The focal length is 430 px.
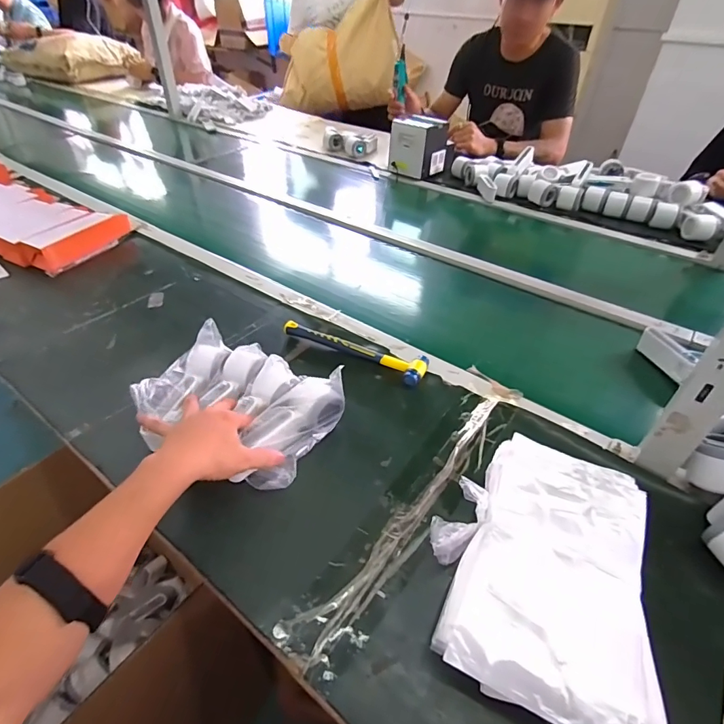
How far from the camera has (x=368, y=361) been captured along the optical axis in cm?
66.1

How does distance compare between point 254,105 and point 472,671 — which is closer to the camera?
point 472,671

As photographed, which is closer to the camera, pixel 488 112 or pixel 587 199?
pixel 587 199

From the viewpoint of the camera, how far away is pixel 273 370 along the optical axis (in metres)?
0.553

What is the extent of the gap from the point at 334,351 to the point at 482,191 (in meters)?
0.774

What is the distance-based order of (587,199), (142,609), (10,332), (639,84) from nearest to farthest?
(10,332), (142,609), (587,199), (639,84)

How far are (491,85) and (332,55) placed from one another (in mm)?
810

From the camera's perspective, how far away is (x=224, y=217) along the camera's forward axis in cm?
220.1

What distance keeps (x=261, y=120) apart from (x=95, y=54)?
1134 millimetres

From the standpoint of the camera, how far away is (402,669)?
14.72 inches

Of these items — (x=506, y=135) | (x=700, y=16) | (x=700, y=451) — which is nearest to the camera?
(x=700, y=451)

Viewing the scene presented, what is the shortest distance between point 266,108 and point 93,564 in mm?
1968

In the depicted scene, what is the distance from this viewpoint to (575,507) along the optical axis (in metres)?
0.429

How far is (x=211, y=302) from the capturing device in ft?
2.619

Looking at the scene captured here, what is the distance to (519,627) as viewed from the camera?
0.356m

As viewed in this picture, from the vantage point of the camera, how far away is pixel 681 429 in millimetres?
463

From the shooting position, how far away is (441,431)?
57.5 cm

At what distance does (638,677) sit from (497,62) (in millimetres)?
1660

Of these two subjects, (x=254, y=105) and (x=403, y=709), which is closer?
(x=403, y=709)

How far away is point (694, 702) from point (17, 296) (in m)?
1.120

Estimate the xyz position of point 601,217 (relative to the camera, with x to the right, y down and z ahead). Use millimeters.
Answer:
(607, -367, 1093)

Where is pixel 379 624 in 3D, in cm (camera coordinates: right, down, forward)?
(1.7, 24.8, 40.1)

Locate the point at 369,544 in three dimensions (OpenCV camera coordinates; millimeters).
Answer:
(8, 196, 456)
